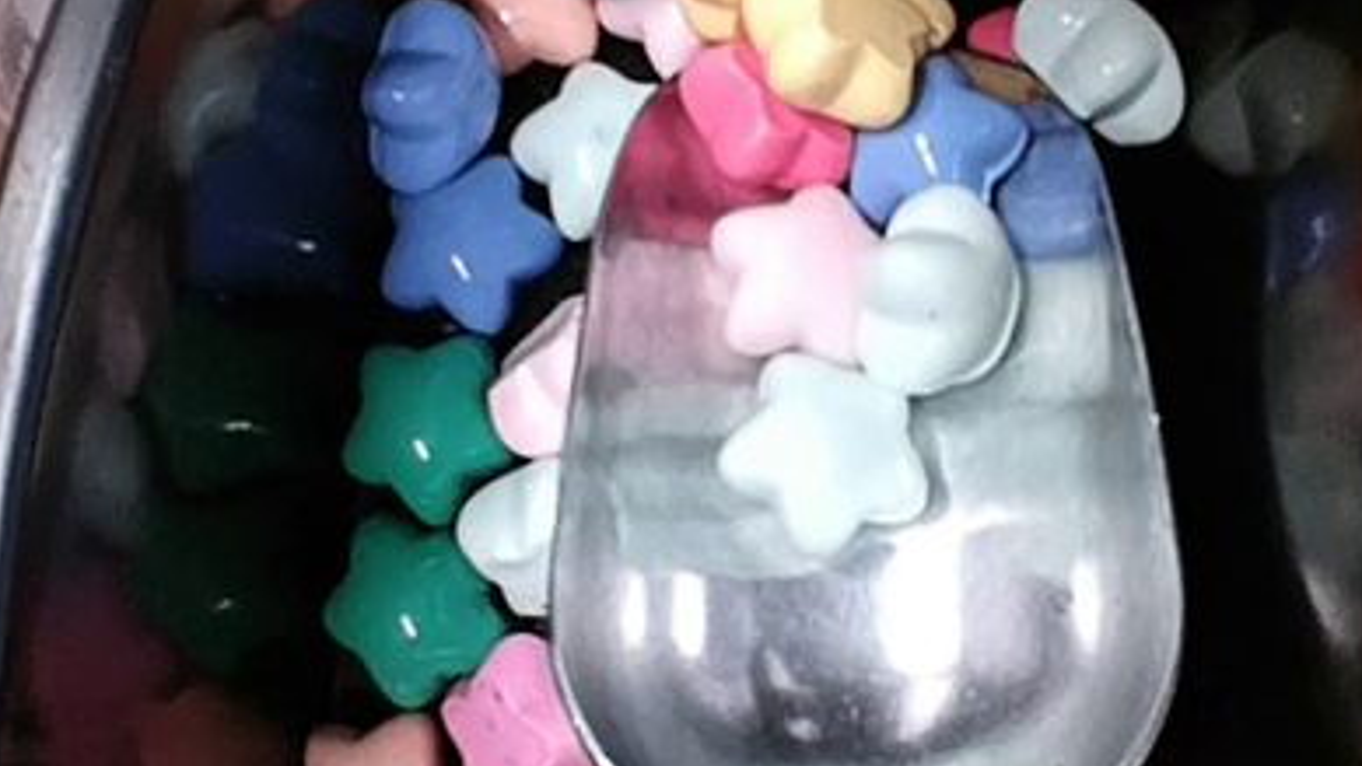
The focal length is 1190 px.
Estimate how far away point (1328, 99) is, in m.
0.105
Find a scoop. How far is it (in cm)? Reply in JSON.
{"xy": [877, 729], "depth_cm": 10.1}
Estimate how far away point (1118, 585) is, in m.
0.107
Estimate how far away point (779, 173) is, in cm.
13.2
